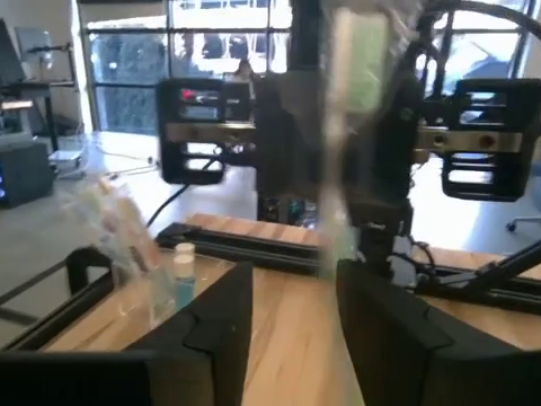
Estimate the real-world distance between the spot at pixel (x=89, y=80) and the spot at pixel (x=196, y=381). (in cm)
564.2 cm
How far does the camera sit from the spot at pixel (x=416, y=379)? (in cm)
6.3 cm
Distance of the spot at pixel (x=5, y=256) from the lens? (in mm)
2263 mm
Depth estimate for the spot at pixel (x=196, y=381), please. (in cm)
4.8 cm
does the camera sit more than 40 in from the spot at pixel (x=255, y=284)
No
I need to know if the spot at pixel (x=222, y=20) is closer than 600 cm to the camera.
Yes
